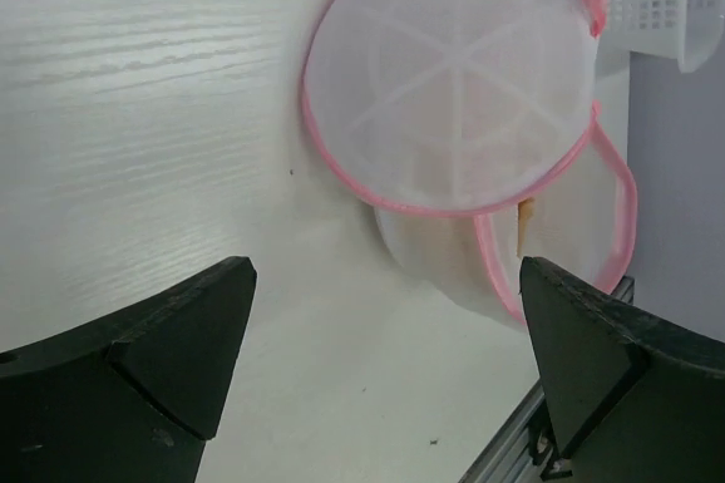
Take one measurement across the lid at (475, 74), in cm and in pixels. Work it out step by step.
Real span: about 14.9 cm
Edge pixels: (310, 54), (590, 88)
Span in the image = sqrt((590 - 310)^2 + (88 - 54)^2) = 282 px
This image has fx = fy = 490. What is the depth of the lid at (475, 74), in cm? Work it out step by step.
Distance = focal length * real span / span in the image = 490 * 14.9 / 282 = 25.9 cm
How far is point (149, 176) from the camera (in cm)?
20.6
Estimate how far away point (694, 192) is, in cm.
74.7
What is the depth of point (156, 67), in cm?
20.2
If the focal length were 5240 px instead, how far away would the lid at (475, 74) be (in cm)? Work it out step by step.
Distance = focal length * real span / span in the image = 5240 * 14.9 / 282 = 276.9 cm
